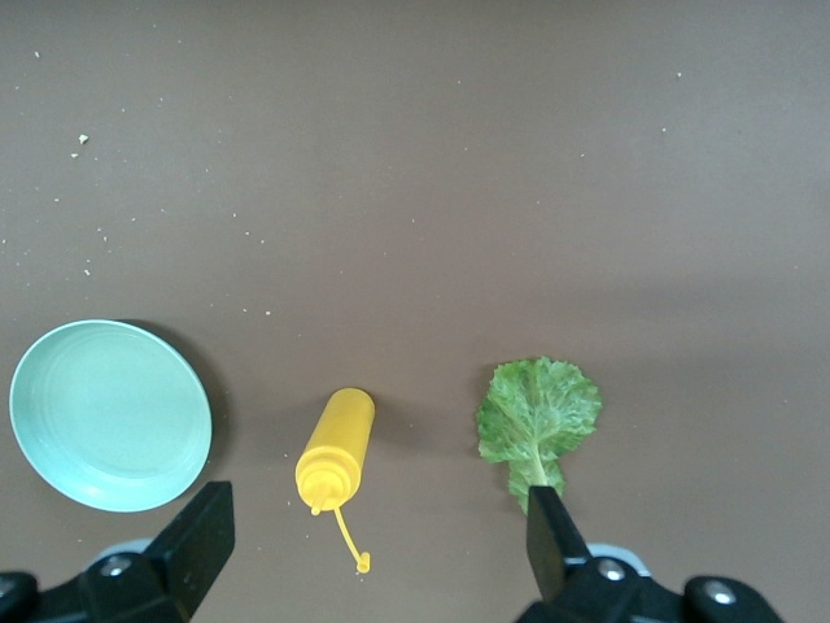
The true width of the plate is 20 cm.
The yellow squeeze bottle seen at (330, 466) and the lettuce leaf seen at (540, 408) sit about 21 cm from each other.
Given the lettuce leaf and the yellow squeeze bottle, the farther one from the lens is the lettuce leaf.
